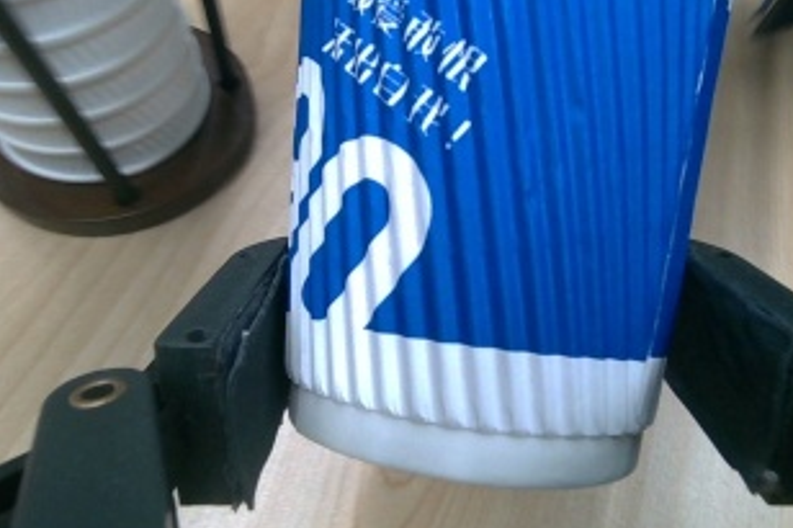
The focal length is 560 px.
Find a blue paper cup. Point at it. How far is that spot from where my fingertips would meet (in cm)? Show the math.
Where the fingertips would meet: at (465, 279), depth ≈ 11.4 cm
Blue paper cup: at (511, 55), depth ≈ 6.4 cm
Forward = object depth − fingertip depth = 6.4 − 11.4 = -5.0 cm
Right of the fingertips ≈ 0.1 cm
Down from the fingertips ≈ -2.9 cm
Total distance = √(forward² + right² + down²) = √((-5.0)² + 0.1² + (-2.9)²) = 5.8 cm
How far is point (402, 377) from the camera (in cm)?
6.9
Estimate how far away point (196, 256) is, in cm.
20.3
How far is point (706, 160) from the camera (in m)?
0.246
